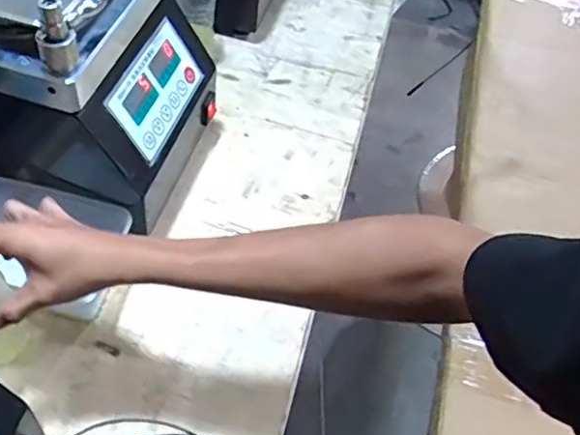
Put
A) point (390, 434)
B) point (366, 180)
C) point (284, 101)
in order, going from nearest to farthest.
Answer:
1. point (284, 101)
2. point (390, 434)
3. point (366, 180)

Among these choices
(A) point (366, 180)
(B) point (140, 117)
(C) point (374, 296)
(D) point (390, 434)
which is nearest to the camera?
(C) point (374, 296)

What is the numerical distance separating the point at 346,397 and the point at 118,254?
103.3cm

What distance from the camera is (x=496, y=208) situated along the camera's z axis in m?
1.023

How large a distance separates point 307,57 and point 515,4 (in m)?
0.615

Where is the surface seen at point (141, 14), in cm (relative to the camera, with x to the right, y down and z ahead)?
(-15.4, -21.2, 59.3)

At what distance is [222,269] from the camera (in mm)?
464

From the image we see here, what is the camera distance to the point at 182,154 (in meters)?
0.738

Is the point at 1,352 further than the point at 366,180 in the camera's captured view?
No

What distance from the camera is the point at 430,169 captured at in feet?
5.052

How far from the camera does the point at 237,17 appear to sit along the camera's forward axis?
0.890 m

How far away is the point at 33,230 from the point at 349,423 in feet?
3.595

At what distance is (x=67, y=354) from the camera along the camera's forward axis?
590 mm

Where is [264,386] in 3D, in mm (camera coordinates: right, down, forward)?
(-28, 163, 607)

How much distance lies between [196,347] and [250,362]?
5.6 centimetres

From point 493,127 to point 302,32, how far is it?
379 millimetres

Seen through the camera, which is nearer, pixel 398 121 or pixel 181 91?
pixel 181 91

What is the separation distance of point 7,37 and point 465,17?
205.1 cm

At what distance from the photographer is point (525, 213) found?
102.1cm

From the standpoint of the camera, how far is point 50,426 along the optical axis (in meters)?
0.555

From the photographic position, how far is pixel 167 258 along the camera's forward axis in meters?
0.468

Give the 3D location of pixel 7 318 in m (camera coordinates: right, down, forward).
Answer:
(-0.234, 0.084, 0.474)

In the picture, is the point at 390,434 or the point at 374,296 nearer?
the point at 374,296
